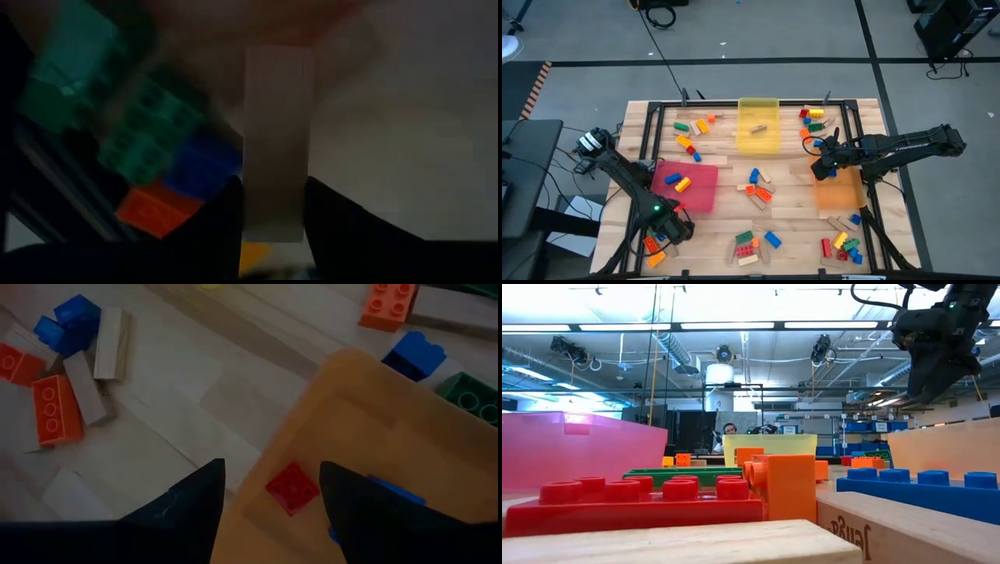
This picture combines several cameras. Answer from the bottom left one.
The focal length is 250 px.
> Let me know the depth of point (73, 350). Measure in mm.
257 millimetres
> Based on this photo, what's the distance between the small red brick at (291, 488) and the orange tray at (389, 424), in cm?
9.8 centimetres
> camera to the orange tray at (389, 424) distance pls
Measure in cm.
21.1 centimetres
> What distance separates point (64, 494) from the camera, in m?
0.262 metres
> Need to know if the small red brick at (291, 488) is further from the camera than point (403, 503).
Yes
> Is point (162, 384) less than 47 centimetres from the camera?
Yes
